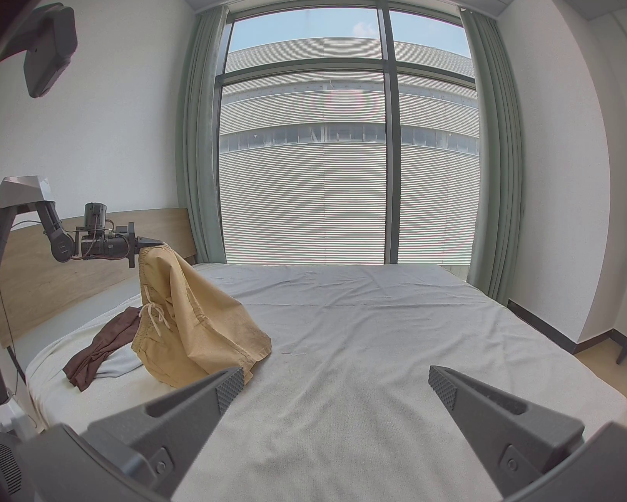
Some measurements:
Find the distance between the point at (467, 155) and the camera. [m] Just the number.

1.25

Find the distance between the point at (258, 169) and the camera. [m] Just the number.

1.57

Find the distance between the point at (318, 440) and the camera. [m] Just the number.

0.26

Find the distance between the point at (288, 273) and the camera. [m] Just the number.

1.28

